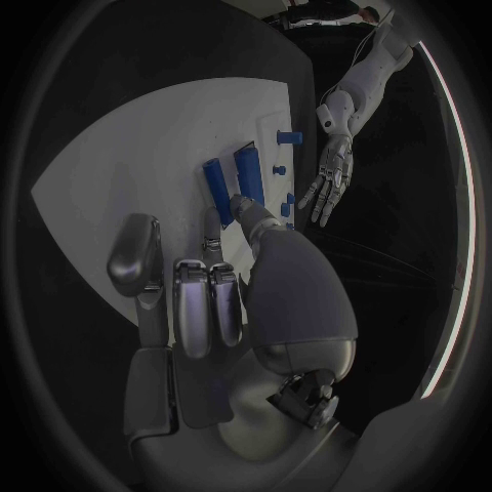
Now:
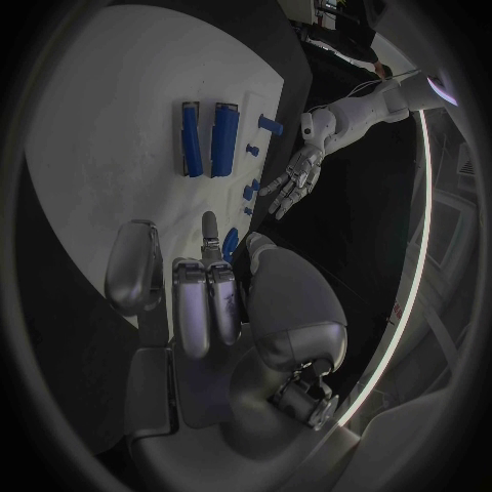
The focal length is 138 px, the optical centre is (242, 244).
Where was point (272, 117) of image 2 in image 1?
[288, 128]
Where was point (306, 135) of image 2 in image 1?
[328, 128]
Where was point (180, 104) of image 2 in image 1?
[201, 168]
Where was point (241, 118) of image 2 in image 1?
[260, 149]
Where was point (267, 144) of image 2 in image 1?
[291, 157]
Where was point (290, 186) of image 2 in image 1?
[327, 186]
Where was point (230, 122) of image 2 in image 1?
[251, 164]
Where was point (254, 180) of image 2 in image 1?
[288, 195]
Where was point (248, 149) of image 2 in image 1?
[275, 170]
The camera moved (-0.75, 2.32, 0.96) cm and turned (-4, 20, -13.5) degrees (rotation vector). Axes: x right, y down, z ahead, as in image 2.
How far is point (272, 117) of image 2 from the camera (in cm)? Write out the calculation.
Match in image 1: (288, 128)
Lens distortion: too large to triangulate
Depth ≈ 26.1 cm
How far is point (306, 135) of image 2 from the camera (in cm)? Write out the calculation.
Match in image 1: (328, 128)
Lens distortion: too large to triangulate
Depth ≈ 32.0 cm
